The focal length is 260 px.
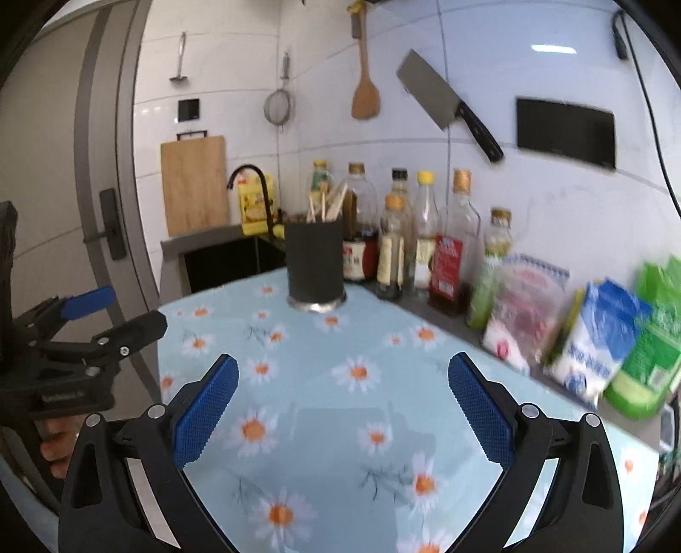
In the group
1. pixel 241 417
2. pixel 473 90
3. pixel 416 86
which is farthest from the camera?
pixel 416 86

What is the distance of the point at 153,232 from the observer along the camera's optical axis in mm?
803

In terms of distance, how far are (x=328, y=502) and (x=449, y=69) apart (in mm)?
648

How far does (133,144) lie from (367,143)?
0.836 meters

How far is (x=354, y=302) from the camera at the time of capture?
50.6cm

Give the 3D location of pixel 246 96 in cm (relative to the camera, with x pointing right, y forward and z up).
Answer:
(-37.4, 80.4, 74.3)

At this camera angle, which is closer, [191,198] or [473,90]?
[473,90]

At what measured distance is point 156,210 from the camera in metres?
0.783

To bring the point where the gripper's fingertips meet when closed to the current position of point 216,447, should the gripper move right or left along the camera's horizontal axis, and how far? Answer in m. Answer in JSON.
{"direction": "left", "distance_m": 0.133}

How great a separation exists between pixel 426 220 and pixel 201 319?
455mm

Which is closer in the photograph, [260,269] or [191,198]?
[191,198]

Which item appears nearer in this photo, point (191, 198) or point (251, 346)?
point (251, 346)

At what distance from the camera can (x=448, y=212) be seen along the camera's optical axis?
0.412 m

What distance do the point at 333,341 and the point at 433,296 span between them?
210mm

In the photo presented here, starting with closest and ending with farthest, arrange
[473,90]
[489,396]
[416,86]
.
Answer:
[489,396]
[473,90]
[416,86]

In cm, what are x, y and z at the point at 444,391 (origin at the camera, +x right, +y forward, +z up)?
(13.3, 29.4, -13.8)

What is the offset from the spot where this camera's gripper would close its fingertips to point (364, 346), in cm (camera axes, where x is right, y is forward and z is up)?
(3.5, 25.7, -5.9)

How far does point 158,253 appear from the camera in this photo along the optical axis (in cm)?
84.4

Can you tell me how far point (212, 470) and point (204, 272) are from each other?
0.836 m

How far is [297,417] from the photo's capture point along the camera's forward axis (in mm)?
268

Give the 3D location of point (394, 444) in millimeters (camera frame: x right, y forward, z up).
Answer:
(57, 232, -168)

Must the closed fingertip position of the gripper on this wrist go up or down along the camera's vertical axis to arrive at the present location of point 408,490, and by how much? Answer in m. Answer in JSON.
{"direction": "down", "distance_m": 0.156}

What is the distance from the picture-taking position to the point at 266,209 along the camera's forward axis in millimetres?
908

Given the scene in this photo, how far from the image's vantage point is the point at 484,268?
369 millimetres

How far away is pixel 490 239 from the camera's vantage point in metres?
0.357

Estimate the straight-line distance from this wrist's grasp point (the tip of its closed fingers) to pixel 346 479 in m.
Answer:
0.164

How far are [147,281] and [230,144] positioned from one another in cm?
63.8
